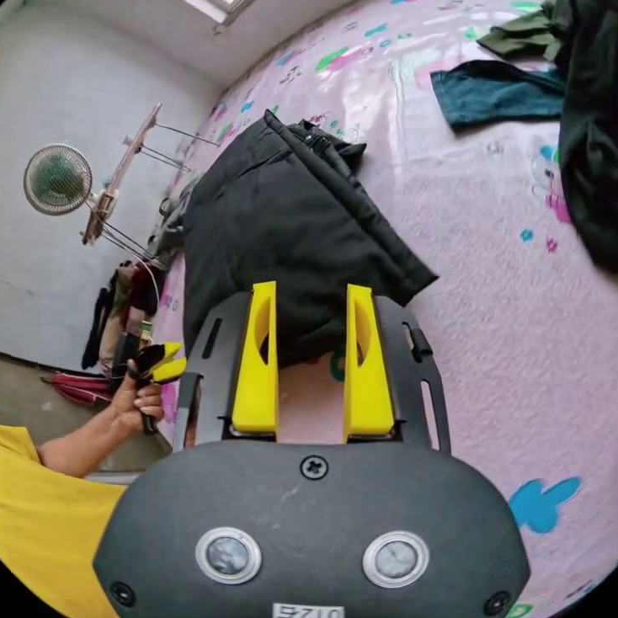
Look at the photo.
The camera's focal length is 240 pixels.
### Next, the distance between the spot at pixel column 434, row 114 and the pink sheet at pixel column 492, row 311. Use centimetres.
Roughly 33.4 centimetres.

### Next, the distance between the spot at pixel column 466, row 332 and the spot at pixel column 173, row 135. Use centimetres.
Roughly 214.9 centimetres.

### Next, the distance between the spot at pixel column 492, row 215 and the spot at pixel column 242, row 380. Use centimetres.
Roughly 30.8 centimetres.

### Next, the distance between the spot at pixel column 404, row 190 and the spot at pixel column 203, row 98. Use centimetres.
Roughly 221.5 centimetres.

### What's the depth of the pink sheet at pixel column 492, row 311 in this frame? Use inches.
Roughly 8.2 inches.

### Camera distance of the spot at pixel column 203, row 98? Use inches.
Roughly 54.7 inches.

